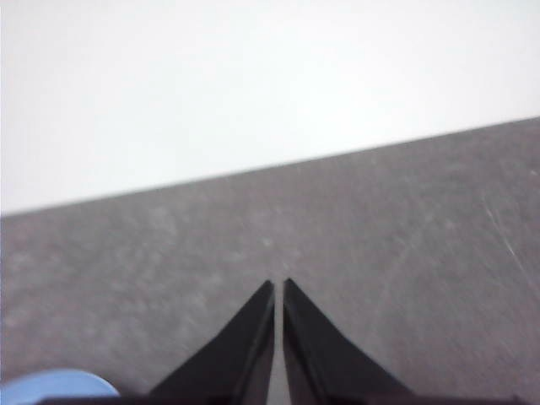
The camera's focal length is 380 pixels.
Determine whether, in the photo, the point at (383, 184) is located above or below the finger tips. above
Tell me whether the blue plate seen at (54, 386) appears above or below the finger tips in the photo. below
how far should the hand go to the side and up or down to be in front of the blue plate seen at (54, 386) 7.7 inches left, 7.9 inches down
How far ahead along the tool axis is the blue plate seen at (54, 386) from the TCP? 5.9 inches
